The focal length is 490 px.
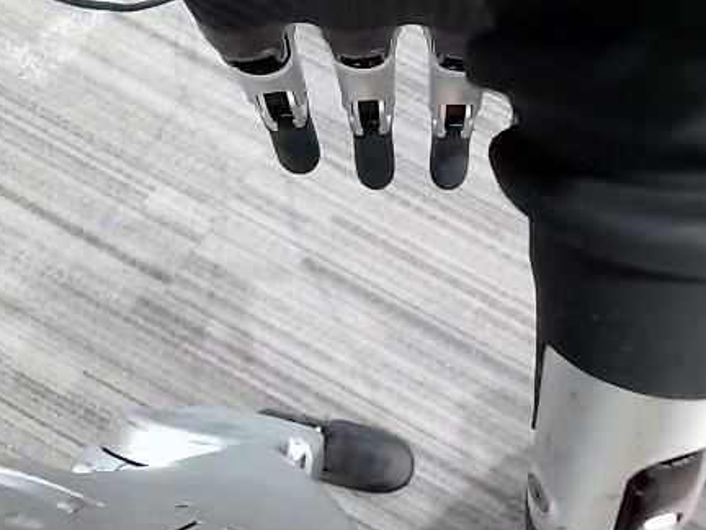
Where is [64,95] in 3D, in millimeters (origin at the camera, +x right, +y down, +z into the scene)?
(-350, -206, 688)

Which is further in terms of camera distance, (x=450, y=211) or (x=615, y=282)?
(x=450, y=211)

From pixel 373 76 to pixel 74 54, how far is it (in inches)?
26.85

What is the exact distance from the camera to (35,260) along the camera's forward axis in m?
0.62

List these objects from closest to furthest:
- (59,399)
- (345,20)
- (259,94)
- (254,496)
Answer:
(345,20)
(259,94)
(254,496)
(59,399)

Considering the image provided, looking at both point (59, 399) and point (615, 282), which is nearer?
point (615, 282)

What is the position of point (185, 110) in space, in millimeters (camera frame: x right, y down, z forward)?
(-205, -192, 676)

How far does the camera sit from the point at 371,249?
0.61 metres

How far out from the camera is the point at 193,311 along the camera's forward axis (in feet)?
1.95

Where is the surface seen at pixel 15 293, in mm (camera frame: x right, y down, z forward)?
(-371, 35, 611)

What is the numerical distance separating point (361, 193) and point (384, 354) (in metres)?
0.21

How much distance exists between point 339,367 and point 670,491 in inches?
19.91

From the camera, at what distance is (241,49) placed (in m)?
0.13

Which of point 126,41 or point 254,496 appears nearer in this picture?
point 254,496

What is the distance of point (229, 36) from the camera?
112 millimetres

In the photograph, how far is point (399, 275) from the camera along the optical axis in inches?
23.64

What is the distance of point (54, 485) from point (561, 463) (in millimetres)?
173

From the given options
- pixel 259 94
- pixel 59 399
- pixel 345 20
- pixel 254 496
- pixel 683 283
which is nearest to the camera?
pixel 683 283

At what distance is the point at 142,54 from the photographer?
701 mm

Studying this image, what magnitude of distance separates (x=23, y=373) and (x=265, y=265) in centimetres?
27.6

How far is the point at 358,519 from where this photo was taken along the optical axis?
509 millimetres

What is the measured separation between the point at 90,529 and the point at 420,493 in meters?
0.43

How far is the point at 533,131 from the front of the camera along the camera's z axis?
0.196 ft
